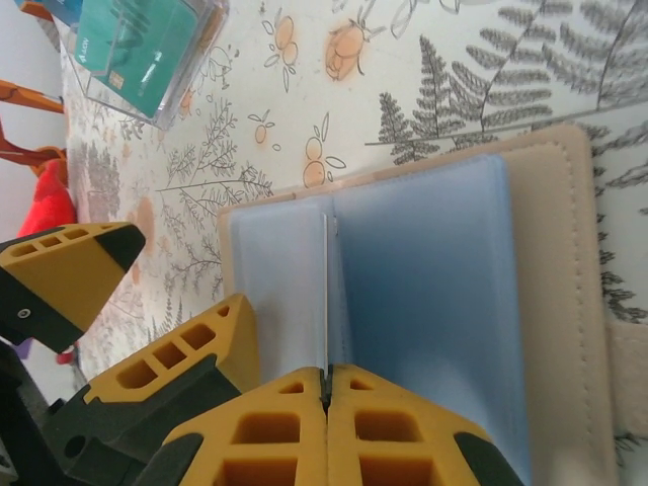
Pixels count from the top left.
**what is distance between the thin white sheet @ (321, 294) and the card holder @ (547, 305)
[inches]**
Around 3.0 inches, point to point.

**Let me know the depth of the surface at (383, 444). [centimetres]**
Close to 6.0 centimetres.

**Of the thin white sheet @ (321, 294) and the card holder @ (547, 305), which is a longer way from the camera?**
My answer is the thin white sheet.

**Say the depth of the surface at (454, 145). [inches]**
Maybe 4.2 inches.

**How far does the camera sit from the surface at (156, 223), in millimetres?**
It's about 296 millimetres away.

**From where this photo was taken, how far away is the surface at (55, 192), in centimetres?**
Looks like 51.4 centimetres.

